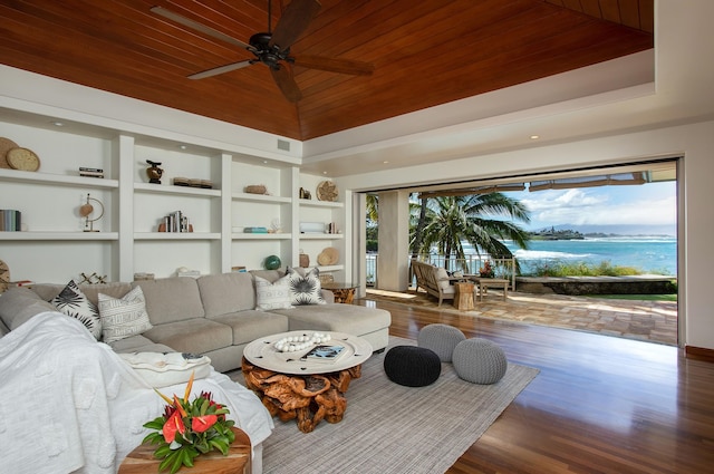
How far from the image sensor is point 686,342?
415 cm

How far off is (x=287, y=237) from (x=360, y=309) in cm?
258

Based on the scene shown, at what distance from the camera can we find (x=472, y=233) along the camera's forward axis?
33.6 feet

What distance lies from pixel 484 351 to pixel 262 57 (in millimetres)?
3031

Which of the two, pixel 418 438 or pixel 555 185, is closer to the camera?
pixel 418 438

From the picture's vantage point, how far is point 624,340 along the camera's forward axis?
15.2 feet

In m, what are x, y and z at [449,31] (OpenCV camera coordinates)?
(0.93, -2.08, 3.67)

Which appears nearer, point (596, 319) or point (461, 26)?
point (461, 26)

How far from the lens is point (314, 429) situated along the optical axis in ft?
8.16

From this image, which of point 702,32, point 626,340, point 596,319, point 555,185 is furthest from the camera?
point 555,185

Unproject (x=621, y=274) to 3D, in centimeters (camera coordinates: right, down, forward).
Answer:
(890, 127, 1217)

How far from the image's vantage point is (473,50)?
3.81 m

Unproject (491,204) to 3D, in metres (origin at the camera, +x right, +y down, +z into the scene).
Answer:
(3.92, -0.94, 10.56)

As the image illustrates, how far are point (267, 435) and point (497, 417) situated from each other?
171 centimetres

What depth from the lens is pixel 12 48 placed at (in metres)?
3.48

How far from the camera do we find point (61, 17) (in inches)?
133

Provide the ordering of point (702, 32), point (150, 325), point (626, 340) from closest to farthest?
point (702, 32) < point (150, 325) < point (626, 340)

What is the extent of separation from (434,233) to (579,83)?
6.89 meters

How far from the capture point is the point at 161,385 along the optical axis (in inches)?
71.3

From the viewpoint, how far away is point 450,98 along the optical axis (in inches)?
179

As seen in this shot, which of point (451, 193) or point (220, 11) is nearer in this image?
point (220, 11)

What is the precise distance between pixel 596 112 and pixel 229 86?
14.2 ft

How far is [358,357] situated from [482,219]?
8919 millimetres
